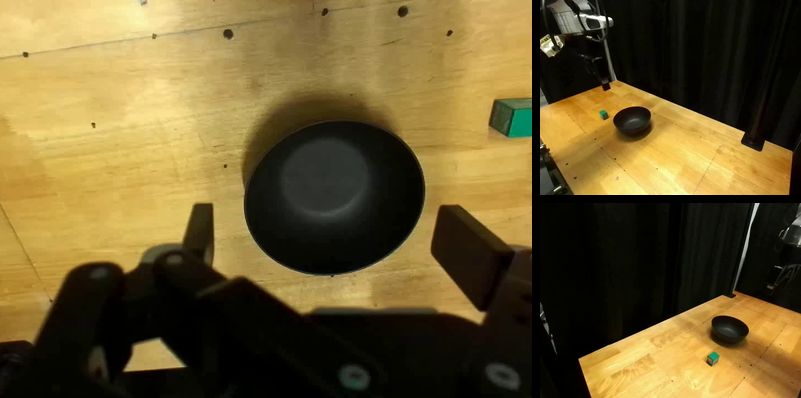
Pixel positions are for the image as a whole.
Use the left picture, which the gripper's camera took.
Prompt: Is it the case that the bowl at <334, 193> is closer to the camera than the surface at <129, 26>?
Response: no

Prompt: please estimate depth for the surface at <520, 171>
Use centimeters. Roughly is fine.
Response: Around 44 centimeters.

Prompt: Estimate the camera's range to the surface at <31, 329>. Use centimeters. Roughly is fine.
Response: Depth: 55 centimeters.

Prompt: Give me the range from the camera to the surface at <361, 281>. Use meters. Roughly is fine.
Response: It's 0.52 meters away.

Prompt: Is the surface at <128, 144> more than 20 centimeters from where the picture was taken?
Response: yes

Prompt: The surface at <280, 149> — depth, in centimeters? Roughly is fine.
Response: Close to 41 centimeters.

